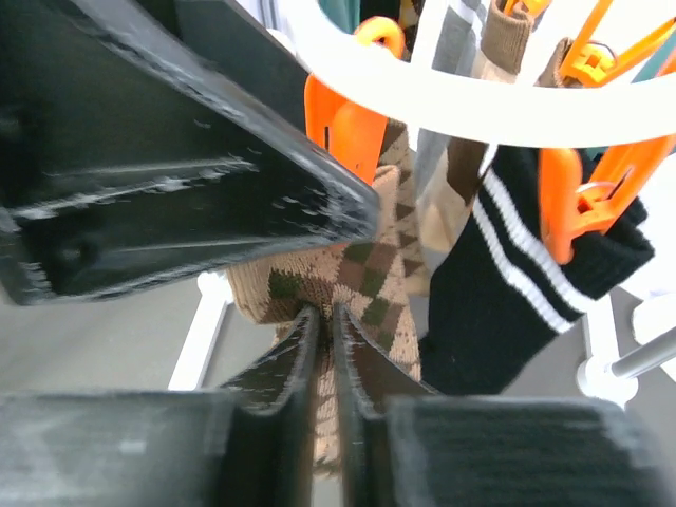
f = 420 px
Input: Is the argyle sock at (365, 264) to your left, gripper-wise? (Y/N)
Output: N.
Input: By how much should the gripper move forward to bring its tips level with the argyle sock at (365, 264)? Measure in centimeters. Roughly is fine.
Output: 2
